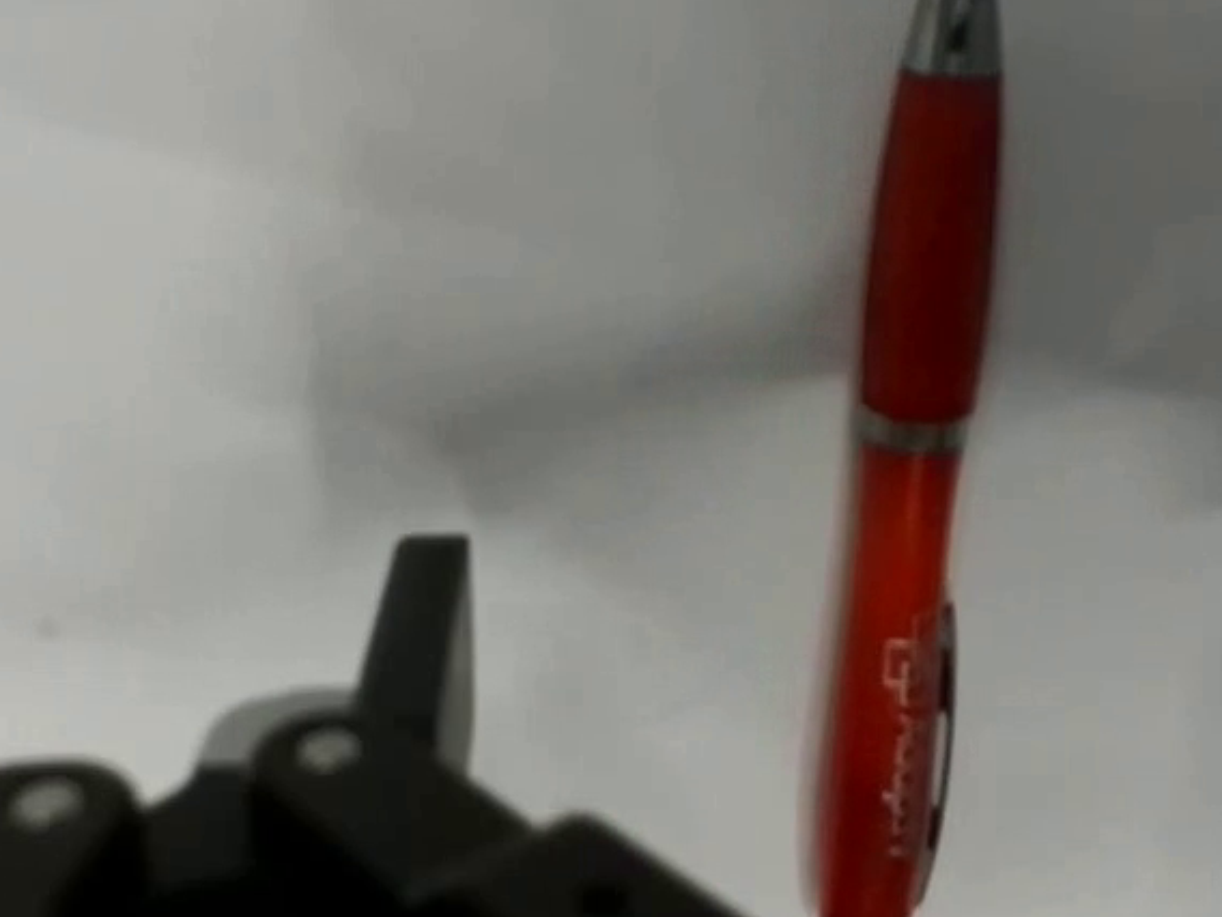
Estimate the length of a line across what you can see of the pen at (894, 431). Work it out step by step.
Actual size ≈ 1.2 cm
Edge pixels: (854, 428), (962, 437)
Apparent size = √((962 − 854)² + (437 − 428)²) = 108 px
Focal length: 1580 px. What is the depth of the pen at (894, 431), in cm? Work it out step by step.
Distance = focal length × actual size / apparent size = 1580 × 1.2 / 108 = 17.6 cm
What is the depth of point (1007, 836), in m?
0.208
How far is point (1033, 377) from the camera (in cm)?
18.3
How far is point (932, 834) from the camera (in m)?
0.200
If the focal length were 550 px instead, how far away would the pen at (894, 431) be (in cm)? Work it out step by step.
Distance = focal length × actual size / apparent size = 550 × 1.2 / 108 = 6.1 cm
